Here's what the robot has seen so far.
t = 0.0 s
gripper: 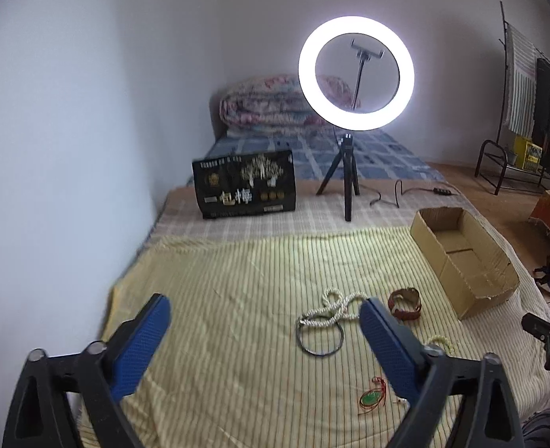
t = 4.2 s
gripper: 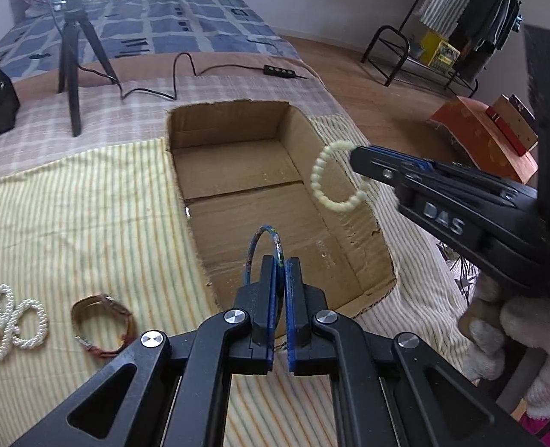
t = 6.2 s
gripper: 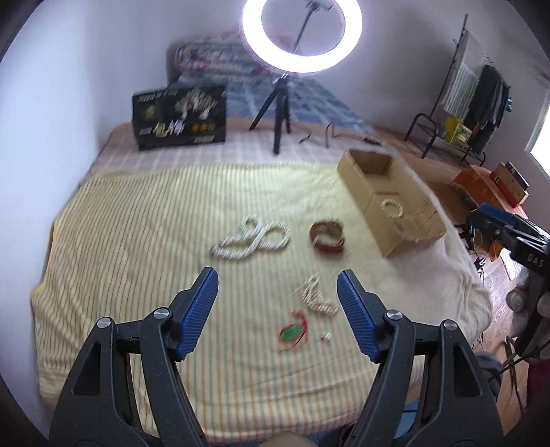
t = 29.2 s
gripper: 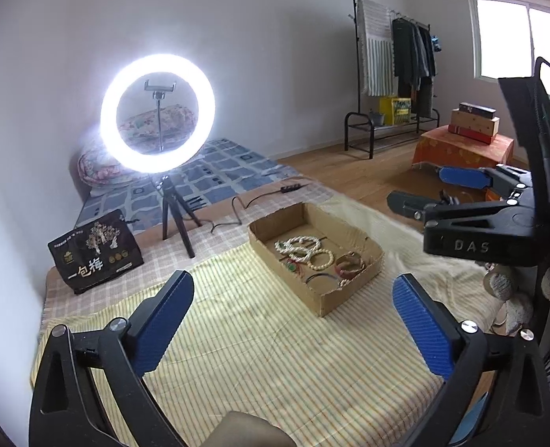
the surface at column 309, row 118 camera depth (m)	2.089
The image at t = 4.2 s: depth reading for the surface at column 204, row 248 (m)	0.253
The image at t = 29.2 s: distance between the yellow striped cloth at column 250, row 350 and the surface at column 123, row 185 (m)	1.130
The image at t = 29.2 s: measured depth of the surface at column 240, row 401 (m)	0.278
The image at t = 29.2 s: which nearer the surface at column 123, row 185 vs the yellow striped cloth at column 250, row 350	yellow striped cloth at column 250, row 350
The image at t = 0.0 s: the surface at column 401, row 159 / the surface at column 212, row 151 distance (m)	0.884
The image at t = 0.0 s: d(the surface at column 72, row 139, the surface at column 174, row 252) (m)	0.307
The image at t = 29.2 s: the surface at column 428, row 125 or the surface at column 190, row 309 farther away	surface at column 428, row 125
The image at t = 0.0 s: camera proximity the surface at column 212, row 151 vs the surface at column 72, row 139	surface at column 72, row 139
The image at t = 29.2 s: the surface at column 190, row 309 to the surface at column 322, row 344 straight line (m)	0.252
